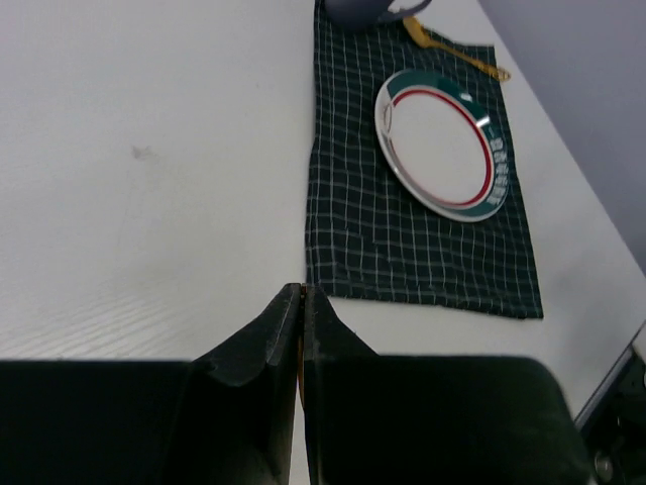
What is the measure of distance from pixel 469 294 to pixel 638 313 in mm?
338

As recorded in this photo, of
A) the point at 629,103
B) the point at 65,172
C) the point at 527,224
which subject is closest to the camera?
the point at 65,172

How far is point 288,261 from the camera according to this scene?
1.141 ft

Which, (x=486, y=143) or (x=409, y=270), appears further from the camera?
(x=486, y=143)

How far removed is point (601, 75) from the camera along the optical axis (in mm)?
617

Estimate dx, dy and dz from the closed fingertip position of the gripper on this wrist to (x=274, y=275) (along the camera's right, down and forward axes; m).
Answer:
(-0.033, 0.006, 0.189)

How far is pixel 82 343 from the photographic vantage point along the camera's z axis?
0.859 feet

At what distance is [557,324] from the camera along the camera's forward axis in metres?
0.481

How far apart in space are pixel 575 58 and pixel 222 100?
1.957 feet

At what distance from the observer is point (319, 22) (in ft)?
1.513

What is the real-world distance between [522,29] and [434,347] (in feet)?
1.987

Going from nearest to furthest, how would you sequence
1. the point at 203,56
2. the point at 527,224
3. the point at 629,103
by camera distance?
the point at 203,56, the point at 527,224, the point at 629,103

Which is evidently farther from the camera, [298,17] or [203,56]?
[298,17]

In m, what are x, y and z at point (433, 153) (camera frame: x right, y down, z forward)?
(0.136, -0.114, 0.469)

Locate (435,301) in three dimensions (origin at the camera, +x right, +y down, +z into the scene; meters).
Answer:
(0.118, 0.053, 0.401)

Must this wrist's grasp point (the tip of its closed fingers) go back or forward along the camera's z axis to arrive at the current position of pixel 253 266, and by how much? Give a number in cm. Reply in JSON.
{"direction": "forward", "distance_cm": 18.3}

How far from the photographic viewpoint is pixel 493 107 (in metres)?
0.553

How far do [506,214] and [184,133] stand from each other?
38.6cm

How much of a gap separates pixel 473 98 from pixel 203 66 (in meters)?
0.365

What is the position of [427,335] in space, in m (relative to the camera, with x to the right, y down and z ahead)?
(0.107, 0.086, 0.389)

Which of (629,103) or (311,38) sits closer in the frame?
(311,38)

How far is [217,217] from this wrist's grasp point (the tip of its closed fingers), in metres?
0.204

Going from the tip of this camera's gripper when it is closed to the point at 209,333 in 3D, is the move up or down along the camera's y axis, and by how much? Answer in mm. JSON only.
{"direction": "down", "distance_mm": 48}

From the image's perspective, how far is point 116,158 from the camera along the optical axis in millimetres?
310

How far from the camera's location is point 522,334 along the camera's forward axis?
0.448 metres

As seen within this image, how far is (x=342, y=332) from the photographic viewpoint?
0.097 meters

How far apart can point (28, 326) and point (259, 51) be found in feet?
1.070
